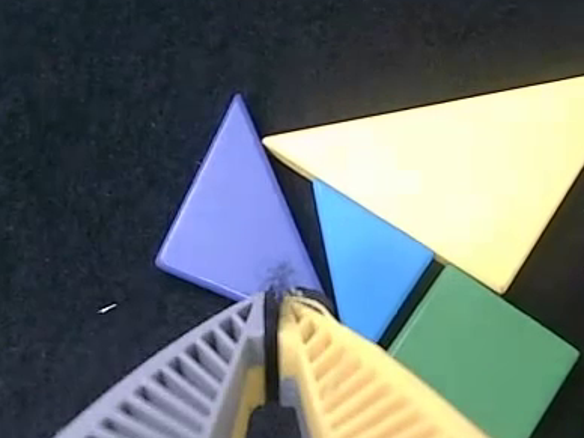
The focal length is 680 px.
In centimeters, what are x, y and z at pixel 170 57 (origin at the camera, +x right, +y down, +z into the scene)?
(-3.4, -4.5, 19.1)

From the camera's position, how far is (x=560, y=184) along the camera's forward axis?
161 millimetres

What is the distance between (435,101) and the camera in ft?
0.595

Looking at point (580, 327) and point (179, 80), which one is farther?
point (179, 80)

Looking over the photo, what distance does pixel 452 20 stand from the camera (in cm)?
18.7

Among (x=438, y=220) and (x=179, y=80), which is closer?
(x=438, y=220)

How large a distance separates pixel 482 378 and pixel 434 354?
1.1 cm

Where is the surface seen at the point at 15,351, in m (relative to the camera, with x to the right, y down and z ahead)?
(-0.068, 0.033, 0.172)

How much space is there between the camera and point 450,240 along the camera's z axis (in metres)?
0.159

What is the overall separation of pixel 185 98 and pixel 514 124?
0.087 metres

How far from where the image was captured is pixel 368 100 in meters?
0.183

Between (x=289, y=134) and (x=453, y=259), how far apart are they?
1.97 inches

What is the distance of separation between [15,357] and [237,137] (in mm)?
77

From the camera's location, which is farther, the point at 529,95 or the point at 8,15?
the point at 8,15

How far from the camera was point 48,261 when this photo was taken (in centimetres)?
17.7

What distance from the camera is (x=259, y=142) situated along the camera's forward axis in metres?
0.171

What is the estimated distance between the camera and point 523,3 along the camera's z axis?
0.186 meters

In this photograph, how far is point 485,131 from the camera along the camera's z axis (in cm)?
16.5

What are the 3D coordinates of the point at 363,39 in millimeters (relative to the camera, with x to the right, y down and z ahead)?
(20, -49, 188)

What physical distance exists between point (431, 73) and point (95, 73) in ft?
0.303
